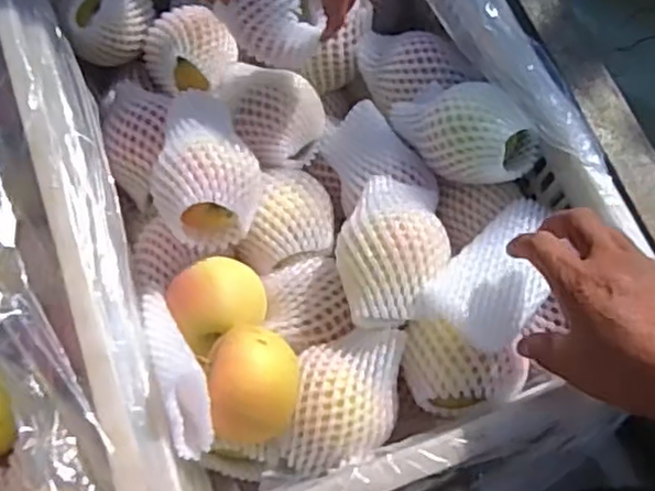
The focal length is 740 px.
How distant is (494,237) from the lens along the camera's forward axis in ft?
1.749

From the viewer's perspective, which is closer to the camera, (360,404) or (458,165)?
(360,404)

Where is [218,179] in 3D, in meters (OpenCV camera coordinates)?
(-0.076, -0.046, 0.515)

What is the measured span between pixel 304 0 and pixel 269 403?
0.912 ft

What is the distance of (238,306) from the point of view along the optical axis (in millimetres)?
524

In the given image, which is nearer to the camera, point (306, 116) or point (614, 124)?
point (614, 124)

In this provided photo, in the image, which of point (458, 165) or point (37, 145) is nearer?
point (37, 145)

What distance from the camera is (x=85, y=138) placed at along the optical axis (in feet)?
1.709

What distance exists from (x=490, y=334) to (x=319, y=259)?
0.466 ft

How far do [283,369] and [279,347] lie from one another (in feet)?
0.048

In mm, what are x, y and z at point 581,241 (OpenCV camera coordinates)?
(154, -2, 444)

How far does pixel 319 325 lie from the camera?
0.550m

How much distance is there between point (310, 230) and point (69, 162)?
185 mm

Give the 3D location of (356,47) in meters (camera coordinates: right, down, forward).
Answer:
(0.025, -0.174, 0.638)

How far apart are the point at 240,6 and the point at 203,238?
0.171 m

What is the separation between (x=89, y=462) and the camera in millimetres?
433

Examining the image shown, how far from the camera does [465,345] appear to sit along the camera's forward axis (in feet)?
1.648

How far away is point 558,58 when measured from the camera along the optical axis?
0.565 metres

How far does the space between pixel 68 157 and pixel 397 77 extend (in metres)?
0.281

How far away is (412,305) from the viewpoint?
1.677ft

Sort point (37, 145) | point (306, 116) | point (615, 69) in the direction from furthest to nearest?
point (615, 69), point (306, 116), point (37, 145)

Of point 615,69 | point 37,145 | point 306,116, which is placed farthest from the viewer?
point 615,69

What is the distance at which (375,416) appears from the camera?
1.670 ft
